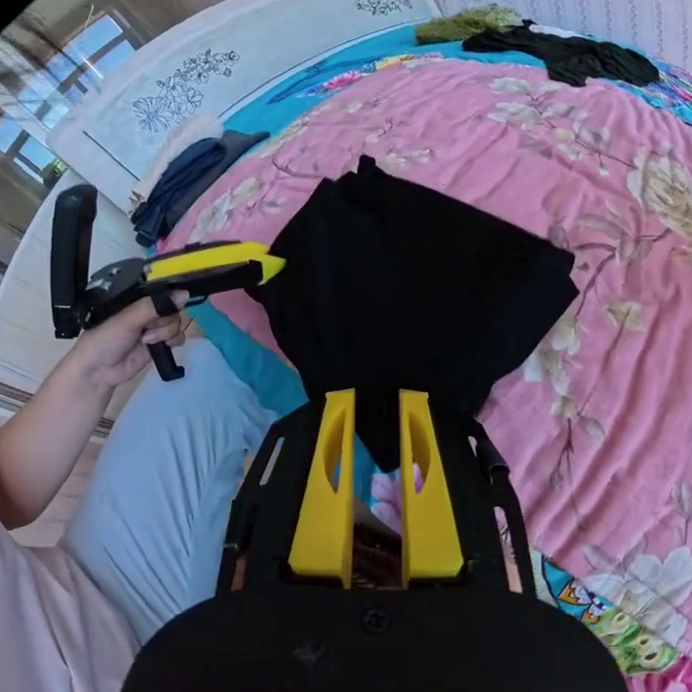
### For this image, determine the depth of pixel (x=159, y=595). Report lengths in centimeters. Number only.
20.4

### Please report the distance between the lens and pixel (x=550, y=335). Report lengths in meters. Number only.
0.177

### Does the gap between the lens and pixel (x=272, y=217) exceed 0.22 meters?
yep

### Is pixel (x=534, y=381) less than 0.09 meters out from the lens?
nope

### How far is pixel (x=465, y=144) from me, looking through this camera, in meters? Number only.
0.305

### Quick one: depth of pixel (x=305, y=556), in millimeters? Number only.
55

